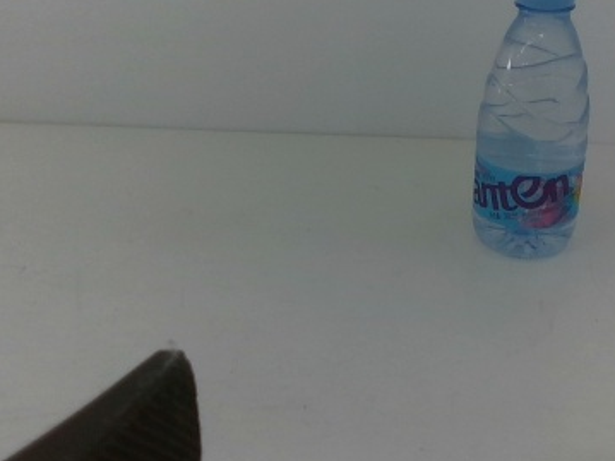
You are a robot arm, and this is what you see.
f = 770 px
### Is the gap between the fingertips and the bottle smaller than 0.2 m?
no

